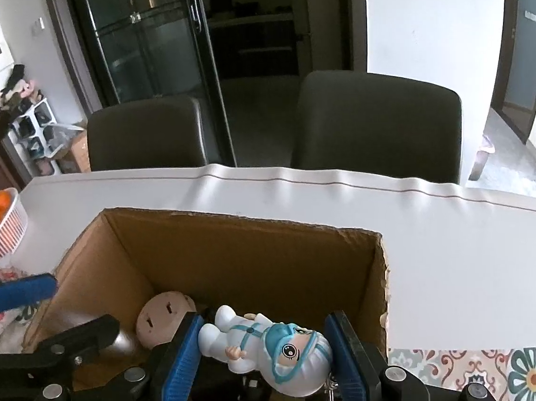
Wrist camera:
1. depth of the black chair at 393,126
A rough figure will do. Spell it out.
fifty-four centimetres
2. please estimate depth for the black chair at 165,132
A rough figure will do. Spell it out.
fifty-six centimetres
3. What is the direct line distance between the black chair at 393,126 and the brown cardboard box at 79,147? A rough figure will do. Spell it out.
one hundred seventy-two centimetres
